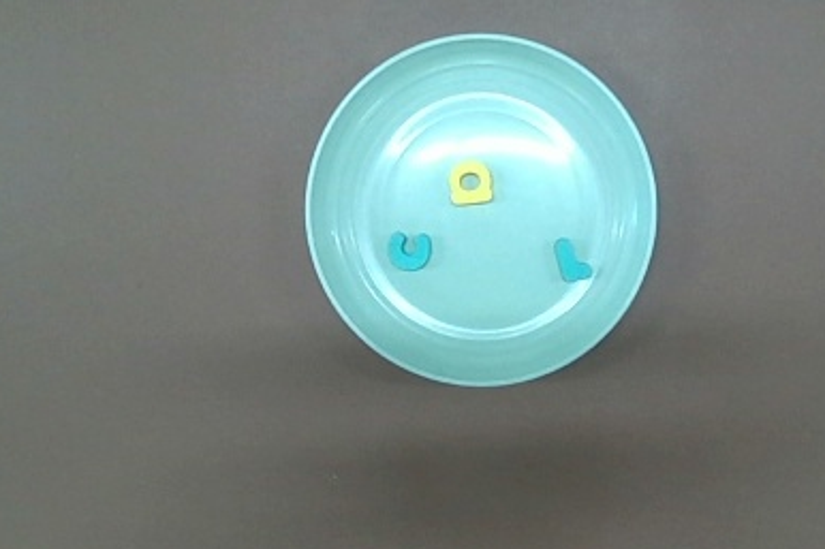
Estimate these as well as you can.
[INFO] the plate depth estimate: 0.484 metres.
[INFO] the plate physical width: 0.198 metres.
